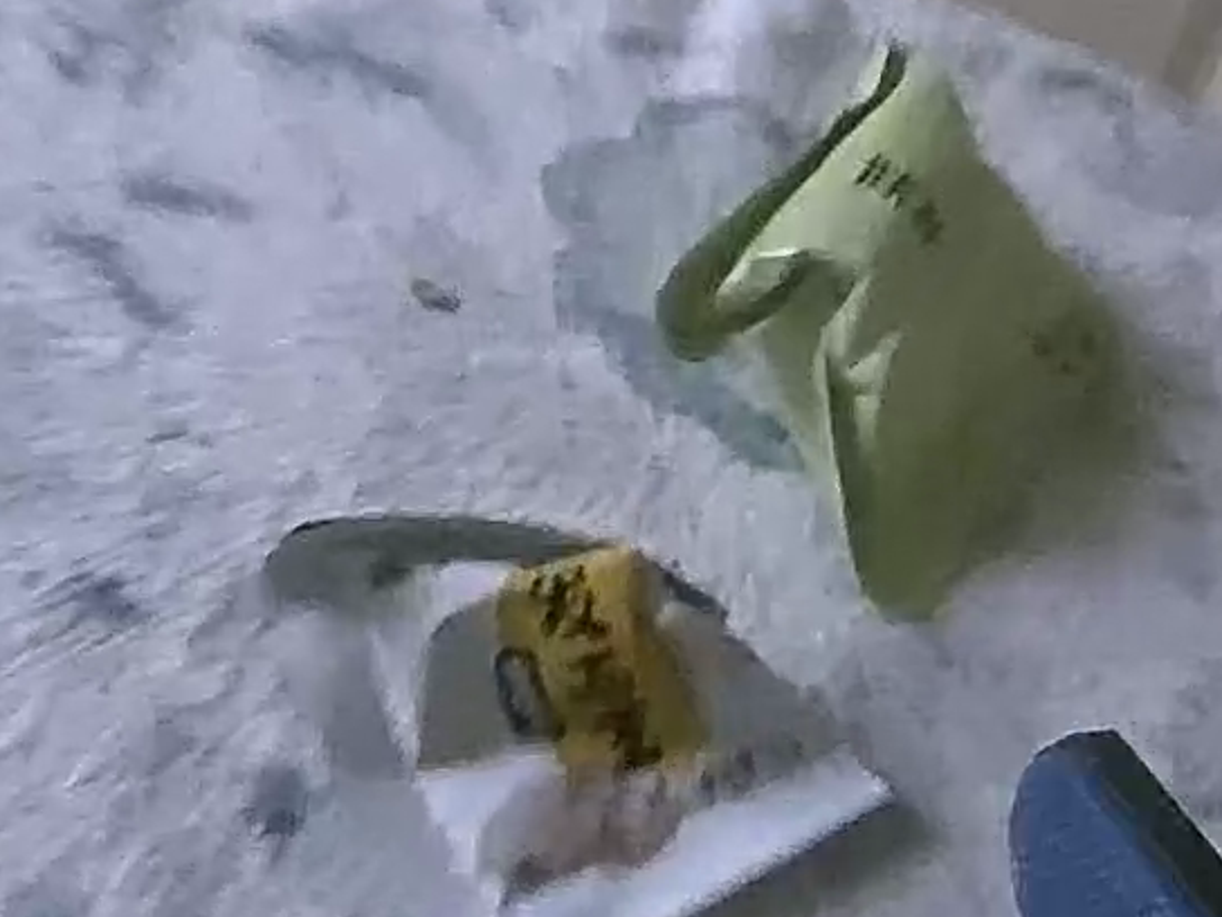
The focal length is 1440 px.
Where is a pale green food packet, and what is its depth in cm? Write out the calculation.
Pixel: (935, 349)
Edges: (777, 174), (1027, 486)
Size in pixels = sqrt((1027 - 777)^2 + (486 - 174)^2) = 400 px
True size: about 6.1 cm
Depth = focal length * true size / size in pixels = 1440 * 6.1 / 400 = 22.0 cm
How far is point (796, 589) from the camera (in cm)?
18.6
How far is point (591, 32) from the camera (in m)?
0.264
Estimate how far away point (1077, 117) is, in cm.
26.7
